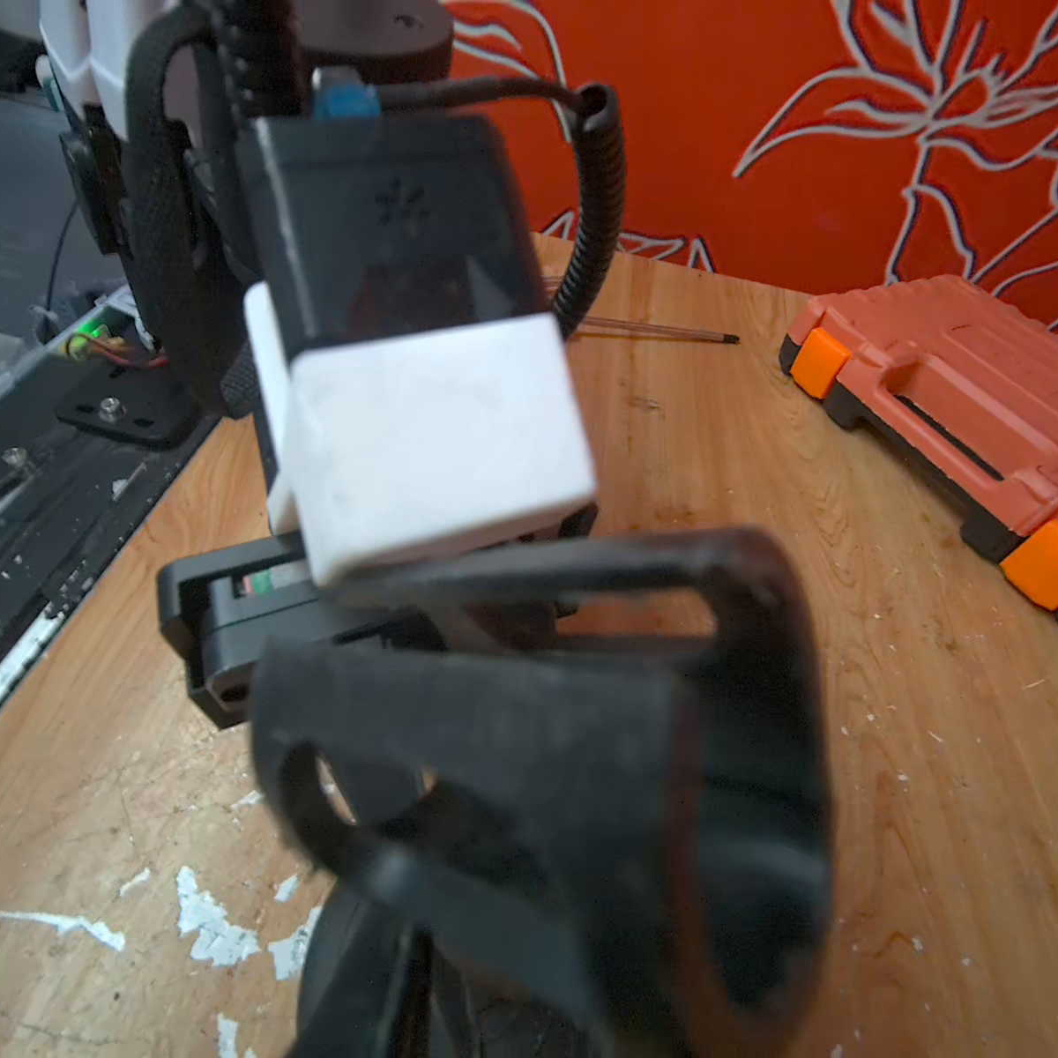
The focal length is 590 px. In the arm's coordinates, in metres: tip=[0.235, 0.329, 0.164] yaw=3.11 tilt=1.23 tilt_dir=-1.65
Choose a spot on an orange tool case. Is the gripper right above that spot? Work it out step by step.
Orange tool case: pixel (1013, 458)
Where the gripper would land: (445, 994)
Gap right in the picture ≈ 0.328 m
Gap up in the picture ≈ 0.254 m
Picture right, in the arm's axes = (cos(yaw), sin(yaw)) = (cos(3.11), sin(3.11)) = (-1.000, 0.032)
Picture up, in the arm's axes = (-sin(yaw), cos(yaw)) = (-0.032, -1.000)
Move = gap right · picture right + gap up · picture up = 0.328 · (-1.000, 0.032) + 0.254 · (-0.032, -1.000) = (-0.336, -0.244) m
Target = tip + move = (0.235, 0.329) + (-0.336, -0.244) = (-0.101, 0.085) m
Length of the move = √((-0.336)² + (-0.244)²) = 0.415 m
Lined up (within 0.02 m)? 0.415 ≥ 0.02, so no
